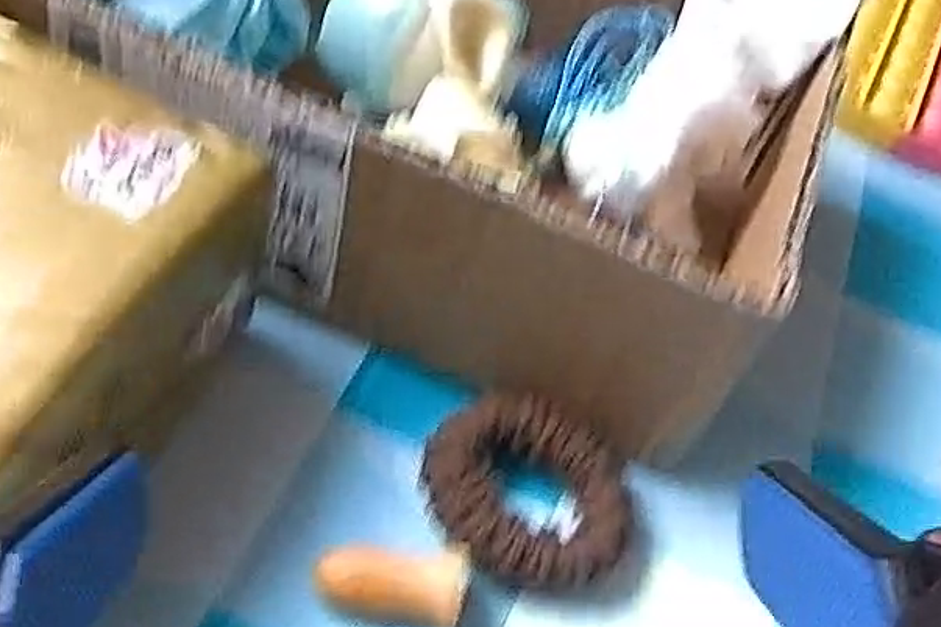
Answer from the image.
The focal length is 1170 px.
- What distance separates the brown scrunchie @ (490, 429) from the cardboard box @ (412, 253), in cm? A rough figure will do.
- Straight line: 4 cm.
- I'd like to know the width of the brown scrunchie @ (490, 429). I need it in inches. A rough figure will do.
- Roughly 2 in.
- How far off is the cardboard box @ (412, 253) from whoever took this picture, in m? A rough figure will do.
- Its depth is about 0.25 m.
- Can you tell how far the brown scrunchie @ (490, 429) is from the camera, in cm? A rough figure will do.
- About 25 cm.
